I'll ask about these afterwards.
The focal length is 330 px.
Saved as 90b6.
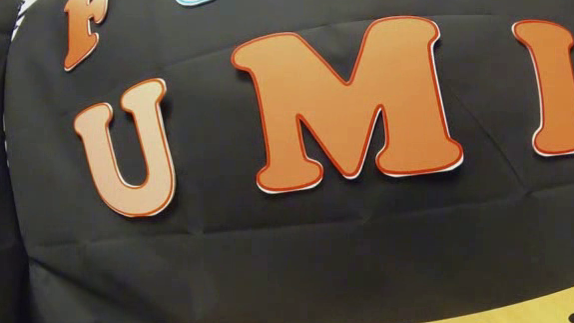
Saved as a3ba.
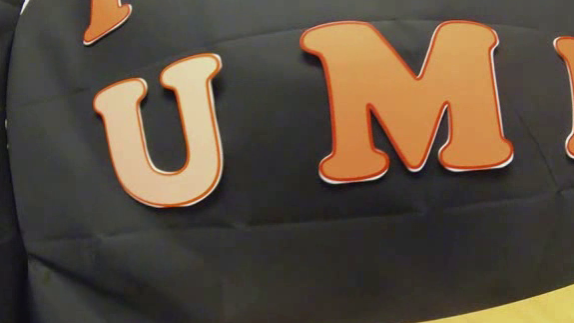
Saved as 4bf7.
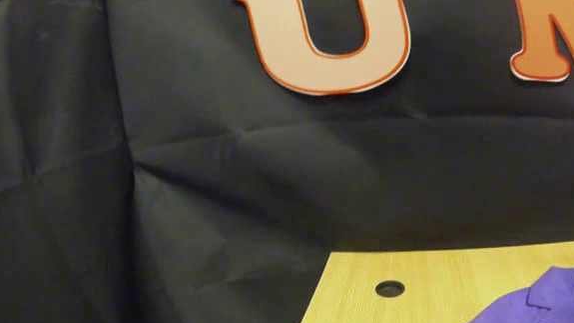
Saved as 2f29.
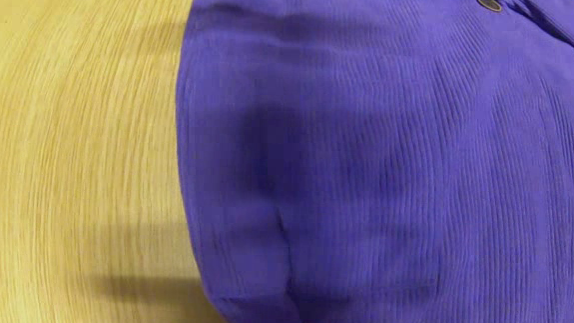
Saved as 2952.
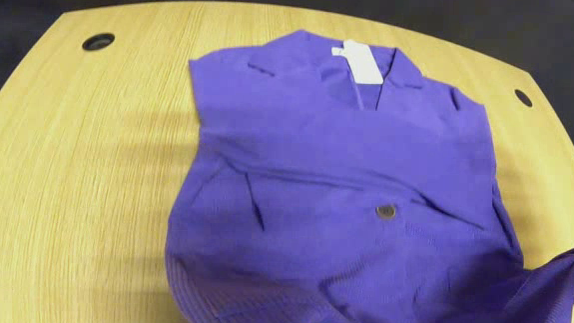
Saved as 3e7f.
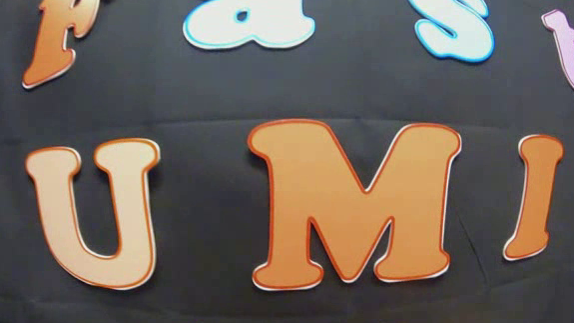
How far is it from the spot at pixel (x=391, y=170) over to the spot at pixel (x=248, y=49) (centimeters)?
Looks like 33.8 cm.
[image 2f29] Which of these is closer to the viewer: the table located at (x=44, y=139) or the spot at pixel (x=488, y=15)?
the table located at (x=44, y=139)
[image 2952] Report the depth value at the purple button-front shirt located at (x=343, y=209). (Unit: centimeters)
Looks like 32.6 cm.
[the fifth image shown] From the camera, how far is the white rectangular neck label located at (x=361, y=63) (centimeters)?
Looks like 48.3 cm.
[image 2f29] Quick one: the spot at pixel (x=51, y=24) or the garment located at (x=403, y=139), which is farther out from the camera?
Farther: the spot at pixel (x=51, y=24)
